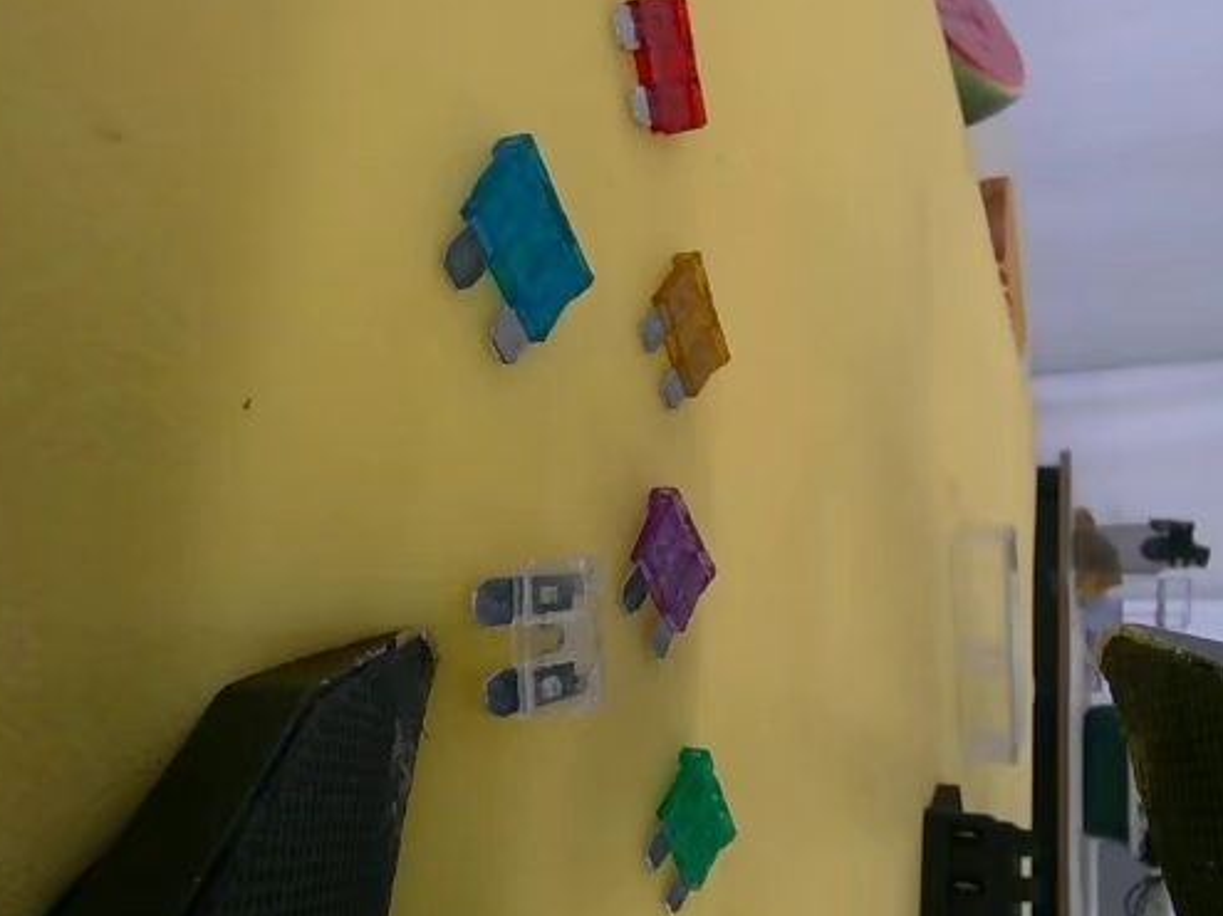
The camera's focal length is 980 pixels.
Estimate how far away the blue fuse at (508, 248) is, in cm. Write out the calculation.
Physical size ≈ 1.9 cm
Edges: (479, 178), (546, 335)
Apparent size = √((546 − 479)² + (335 − 178)²) = 171 px
Distance from the camera = focal length × physical size ÷ apparent size = 980 × 1.9 ÷ 171 = 10.9 cm
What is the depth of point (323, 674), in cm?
7.5
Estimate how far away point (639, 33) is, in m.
0.145
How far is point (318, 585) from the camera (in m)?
0.087
